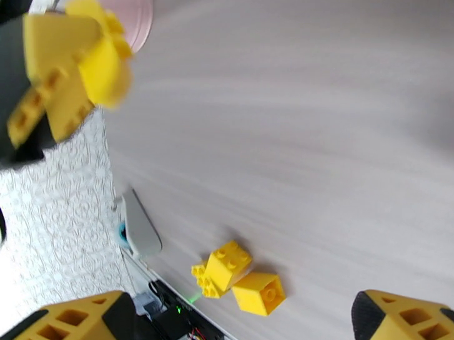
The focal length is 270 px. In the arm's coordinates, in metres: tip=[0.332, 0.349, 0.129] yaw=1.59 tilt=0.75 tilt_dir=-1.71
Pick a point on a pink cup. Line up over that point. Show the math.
Pink cup: pixel (128, 6)
Going straight down, the gripper lands at: (363, 206)
Offset right in the picture ≈ -0.261 m
Offset up in the picture ≈ 0.191 m
Picture right, in the arm's axes = (cos(yaw), sin(yaw)) = (cos(1.59), sin(1.59)) = (-0.019, 1.000)
Picture up, in the arm's axes = (-sin(yaw), cos(yaw)) = (-1.000, -0.019)
Move = offset right × picture right + offset up × picture up = -0.261 × (-0.019, 1.000) + 0.191 × (-1.000, -0.019) = (-0.186, -0.265) m
Target = tip + move = (0.332, 0.349) + (-0.186, -0.265) = (0.146, 0.084) m
Length of the move = √((-0.186)² + (-0.265)²) = 0.324 m
Lined up already (within 0.02 m)? 0.324 ≥ 0.02, so no
